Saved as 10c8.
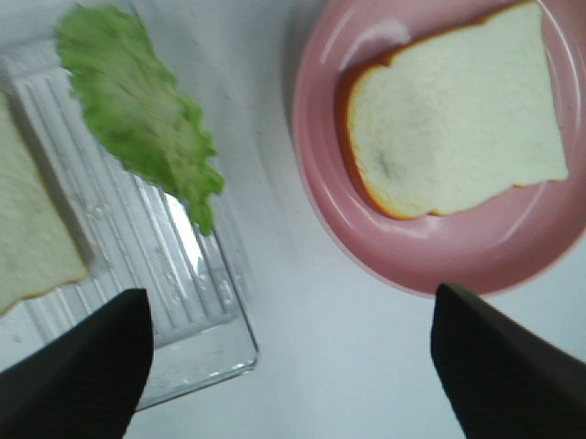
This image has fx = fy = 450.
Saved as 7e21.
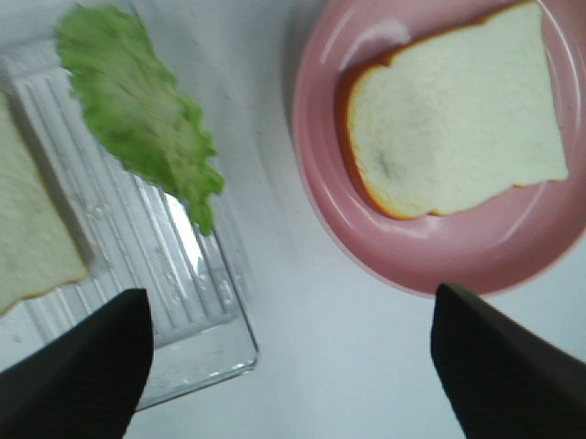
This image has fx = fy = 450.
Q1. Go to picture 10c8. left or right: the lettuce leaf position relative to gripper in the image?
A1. left

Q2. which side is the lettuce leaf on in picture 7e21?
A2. left

